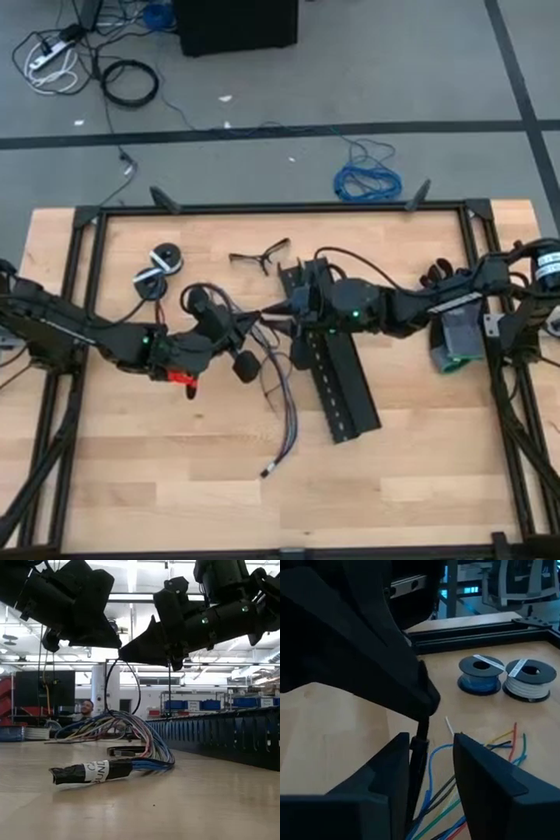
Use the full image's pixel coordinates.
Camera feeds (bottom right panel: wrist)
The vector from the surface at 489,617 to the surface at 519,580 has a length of 155.9 cm.
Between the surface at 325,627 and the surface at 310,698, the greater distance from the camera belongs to the surface at 310,698.
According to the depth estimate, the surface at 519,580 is 189.6 cm from the camera.
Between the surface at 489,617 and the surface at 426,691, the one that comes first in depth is the surface at 426,691.
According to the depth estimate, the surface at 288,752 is 29.9 cm from the camera.
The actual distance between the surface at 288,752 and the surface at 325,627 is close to 26.1 cm.
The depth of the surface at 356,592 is 9.4 cm.
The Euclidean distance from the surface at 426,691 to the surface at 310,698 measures 33.7 cm.
